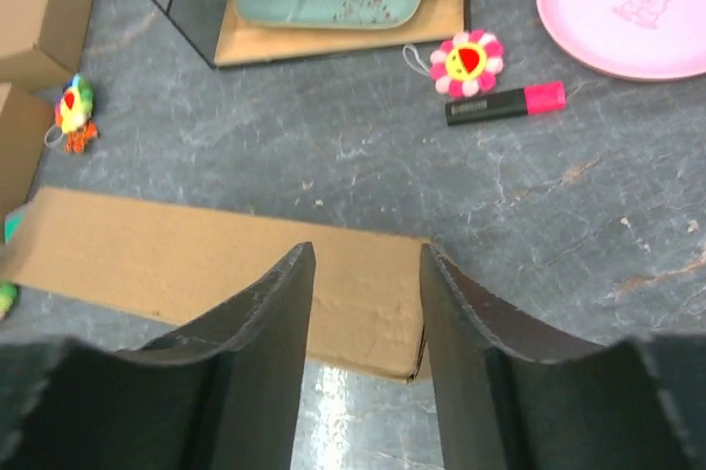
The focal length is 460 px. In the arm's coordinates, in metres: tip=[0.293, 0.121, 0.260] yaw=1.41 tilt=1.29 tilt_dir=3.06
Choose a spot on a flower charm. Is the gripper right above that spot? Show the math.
Flower charm: at (465, 66)
Spot straight below the gripper: (407, 293)
Offset right in the picture ≈ 0.035 m
Offset up in the picture ≈ 0.242 m
Picture right, in the arm's axes = (cos(yaw), sin(yaw)) = (cos(1.41), sin(1.41)) = (0.160, 0.987)
Picture up, in the arm's axes = (-sin(yaw), cos(yaw)) = (-0.987, 0.160)
Move = offset right × picture right + offset up × picture up = 0.035 × (0.160, 0.987) + 0.242 × (-0.987, 0.160) = (-0.233, 0.073) m
New position = tip + move = (0.293, 0.121) + (-0.233, 0.073) = (0.060, 0.194) m
Distance to move = √((-0.233)² + 0.073²) = 0.244 m
Lined up (within 0.02 m)? 0.244 ≥ 0.02, so no
